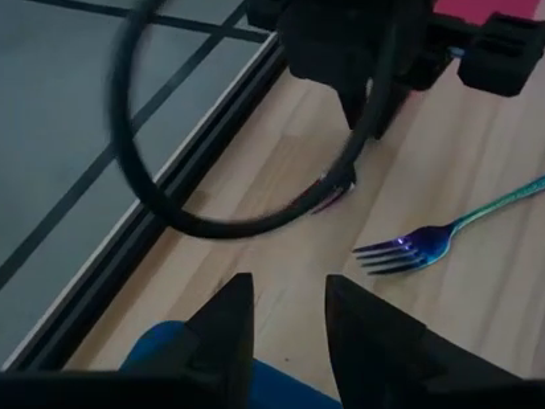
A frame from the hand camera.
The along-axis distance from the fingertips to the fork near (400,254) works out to 15 cm.
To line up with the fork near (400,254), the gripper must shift right.
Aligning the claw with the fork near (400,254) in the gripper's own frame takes 8 cm right and 6 cm down.
